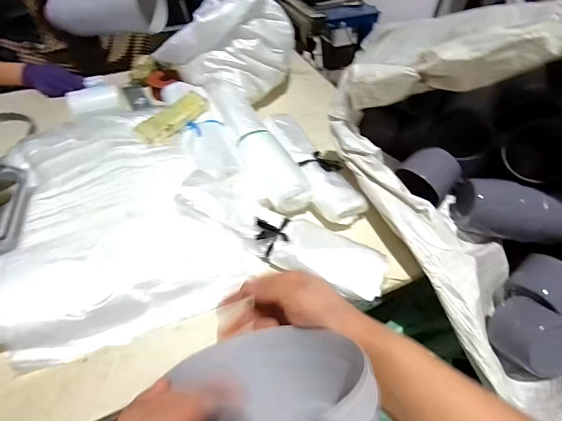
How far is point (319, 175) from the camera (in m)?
0.73
